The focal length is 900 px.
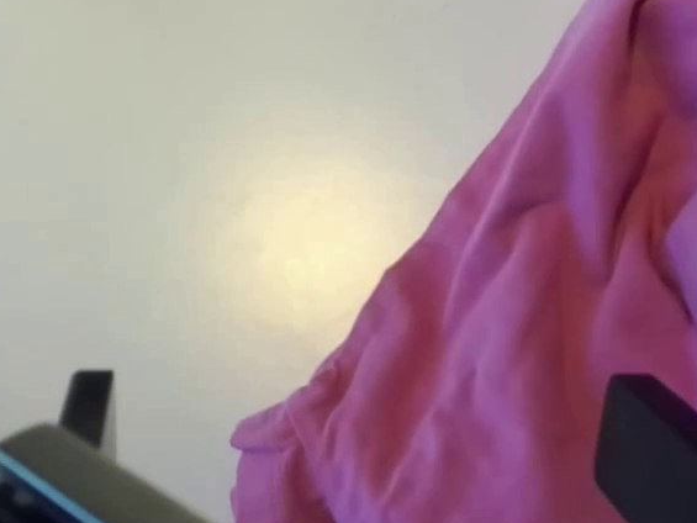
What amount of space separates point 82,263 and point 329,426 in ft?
0.380

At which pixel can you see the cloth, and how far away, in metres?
(506, 359), 0.251 metres

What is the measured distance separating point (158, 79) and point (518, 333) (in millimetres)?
167

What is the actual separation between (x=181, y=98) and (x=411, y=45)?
0.084 m

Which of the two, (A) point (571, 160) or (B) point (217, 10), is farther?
(B) point (217, 10)

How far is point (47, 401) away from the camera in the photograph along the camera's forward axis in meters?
0.311

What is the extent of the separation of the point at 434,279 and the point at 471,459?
0.190 feet

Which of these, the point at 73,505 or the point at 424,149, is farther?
the point at 424,149

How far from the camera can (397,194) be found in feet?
1.019

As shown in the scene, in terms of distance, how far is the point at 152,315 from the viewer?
1.028 ft

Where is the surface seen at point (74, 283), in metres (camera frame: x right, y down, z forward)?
(-0.100, 0.008, 0.320)

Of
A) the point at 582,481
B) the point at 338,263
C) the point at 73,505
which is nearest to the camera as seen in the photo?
the point at 73,505

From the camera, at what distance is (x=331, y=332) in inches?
11.89

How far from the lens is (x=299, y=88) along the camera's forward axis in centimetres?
32.6

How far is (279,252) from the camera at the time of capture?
31.2 cm

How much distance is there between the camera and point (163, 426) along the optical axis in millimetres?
303

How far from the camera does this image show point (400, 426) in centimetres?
26.5

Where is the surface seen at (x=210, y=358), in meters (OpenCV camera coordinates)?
(-0.047, 0.033, 0.306)
